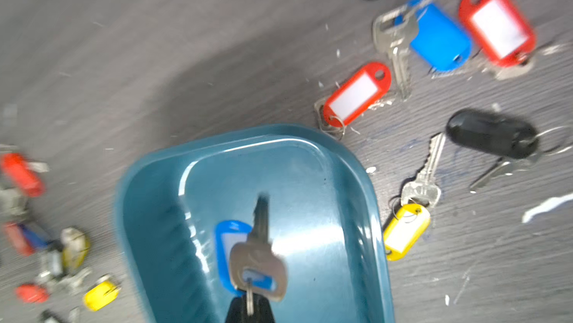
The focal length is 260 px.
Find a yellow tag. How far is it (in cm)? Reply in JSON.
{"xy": [408, 225], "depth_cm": 18.7}
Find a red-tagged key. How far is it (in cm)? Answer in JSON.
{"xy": [500, 29], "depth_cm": 14.7}
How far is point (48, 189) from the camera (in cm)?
27.7
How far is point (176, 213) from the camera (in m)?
0.23
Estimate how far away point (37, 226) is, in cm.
29.8
